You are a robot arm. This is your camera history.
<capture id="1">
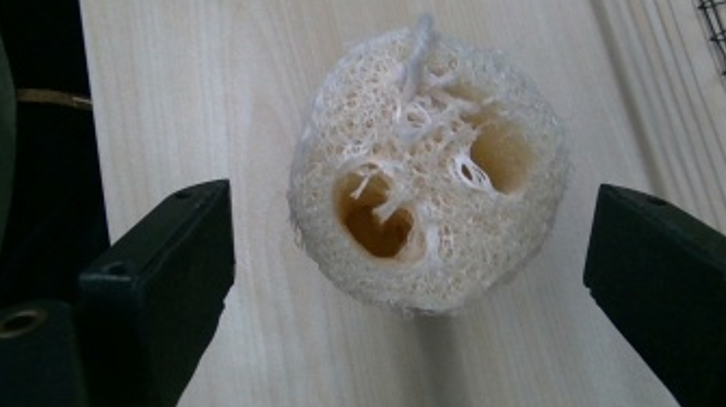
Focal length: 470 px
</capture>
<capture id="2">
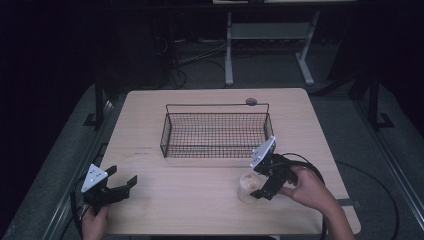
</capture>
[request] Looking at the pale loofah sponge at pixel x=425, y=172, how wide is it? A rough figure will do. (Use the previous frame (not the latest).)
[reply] 57 mm
